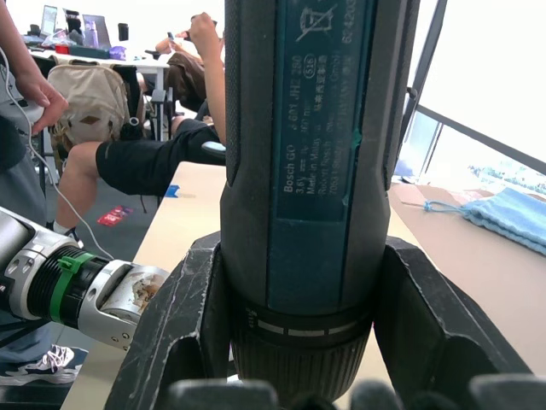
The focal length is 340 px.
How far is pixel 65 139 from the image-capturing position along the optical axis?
4.196 feet

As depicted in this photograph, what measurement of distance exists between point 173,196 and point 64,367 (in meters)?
0.71

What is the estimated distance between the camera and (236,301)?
0.08 metres

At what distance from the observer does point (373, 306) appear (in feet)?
0.26

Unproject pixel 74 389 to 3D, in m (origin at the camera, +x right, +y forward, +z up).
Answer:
(-0.144, 0.243, -0.137)

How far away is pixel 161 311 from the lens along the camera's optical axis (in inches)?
2.39

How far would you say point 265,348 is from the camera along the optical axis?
7.6 centimetres

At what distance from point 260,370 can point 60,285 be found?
22.7 cm

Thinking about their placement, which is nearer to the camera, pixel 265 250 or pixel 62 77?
pixel 265 250

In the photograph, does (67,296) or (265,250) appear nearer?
(265,250)

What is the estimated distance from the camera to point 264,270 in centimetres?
6.7

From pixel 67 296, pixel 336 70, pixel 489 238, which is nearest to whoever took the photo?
pixel 336 70

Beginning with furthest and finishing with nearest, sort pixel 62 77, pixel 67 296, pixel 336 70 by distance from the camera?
pixel 62 77 → pixel 67 296 → pixel 336 70

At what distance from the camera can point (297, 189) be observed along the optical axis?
2.40 inches

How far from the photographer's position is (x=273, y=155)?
0.198ft

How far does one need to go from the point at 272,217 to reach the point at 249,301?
2.2 centimetres

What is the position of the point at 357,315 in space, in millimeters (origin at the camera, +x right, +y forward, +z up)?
(19, 74, -25)

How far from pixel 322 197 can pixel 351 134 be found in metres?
0.01

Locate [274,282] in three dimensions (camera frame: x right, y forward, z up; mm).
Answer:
(1, 68, -16)

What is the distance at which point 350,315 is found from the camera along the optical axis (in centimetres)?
7.3

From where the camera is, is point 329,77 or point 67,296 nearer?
point 329,77
